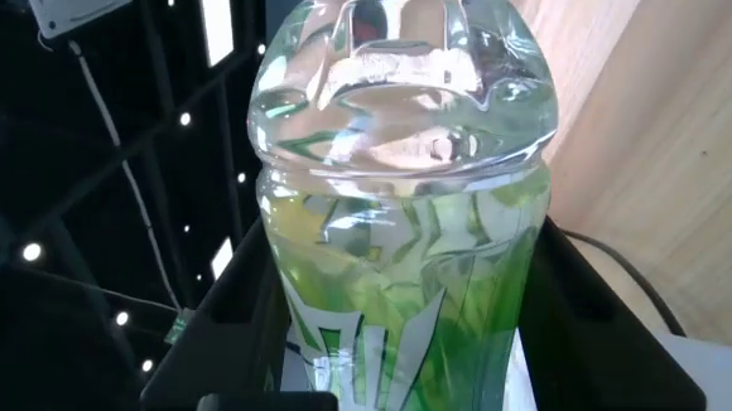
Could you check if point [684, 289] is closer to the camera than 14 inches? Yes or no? Yes
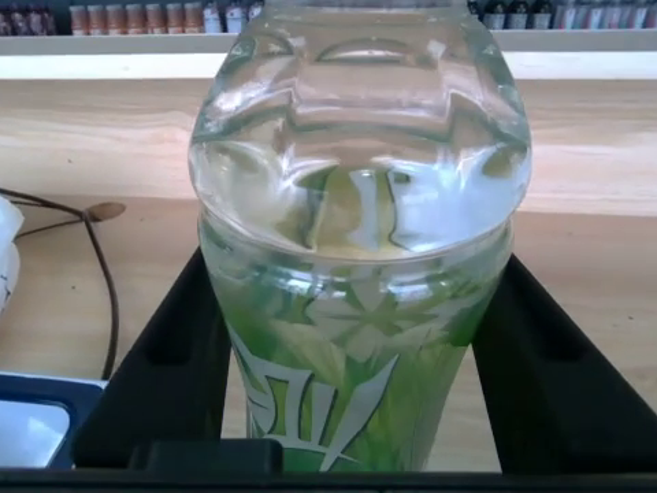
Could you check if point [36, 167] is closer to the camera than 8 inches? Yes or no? No
